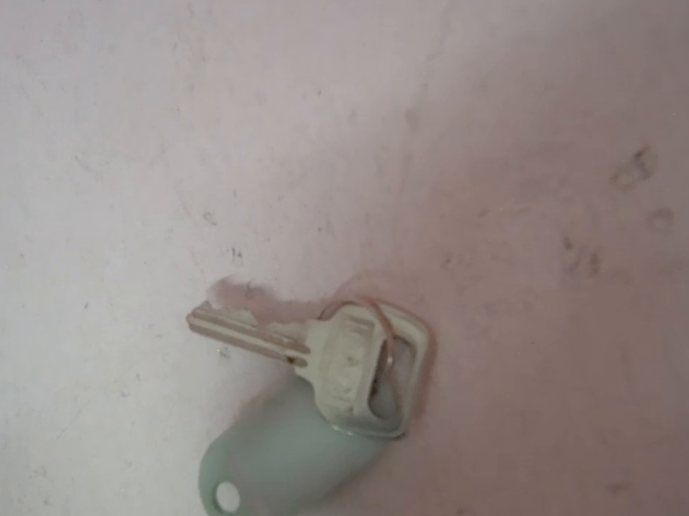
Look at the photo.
Let me know whether point (x=276, y=48) is farther from the camera than 0.2m. Write 1 for yes and 0 for no.
Answer:
0
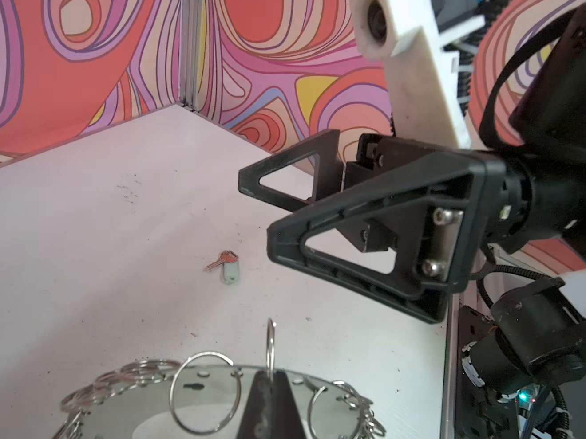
Let me know whether point (x=506, y=355) is farther from the camera than 0.9m. Write 1 for yes and 0 for no.
Answer:
0
